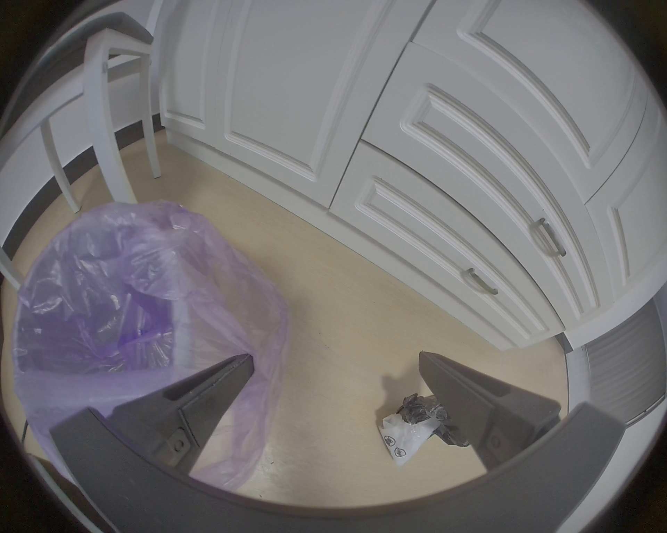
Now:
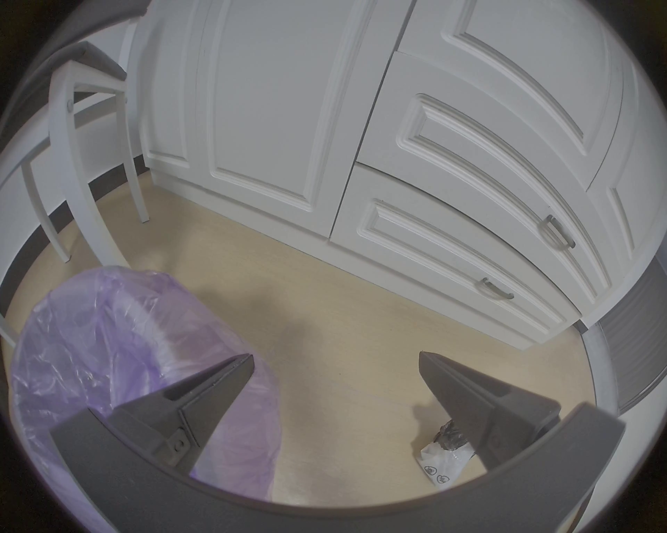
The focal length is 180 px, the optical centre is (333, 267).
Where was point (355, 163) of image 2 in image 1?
[360, 141]
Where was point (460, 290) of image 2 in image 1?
[446, 277]
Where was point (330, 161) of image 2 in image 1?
[337, 136]
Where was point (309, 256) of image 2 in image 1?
[309, 224]
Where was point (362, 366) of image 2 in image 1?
[342, 330]
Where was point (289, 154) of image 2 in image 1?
[301, 125]
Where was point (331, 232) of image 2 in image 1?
[331, 203]
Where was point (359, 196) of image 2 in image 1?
[360, 172]
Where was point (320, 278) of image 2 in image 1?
[316, 245]
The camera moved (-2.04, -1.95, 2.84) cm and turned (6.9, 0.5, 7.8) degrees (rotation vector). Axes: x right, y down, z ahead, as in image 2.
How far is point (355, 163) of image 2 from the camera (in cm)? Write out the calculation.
Match in image 1: (360, 141)
Lens distortion: too large to triangulate
Estimated depth ≈ 27.5 cm
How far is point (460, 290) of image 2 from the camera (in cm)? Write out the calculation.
Match in image 1: (446, 277)
Lens distortion: too large to triangulate
Estimated depth ≈ 36.5 cm
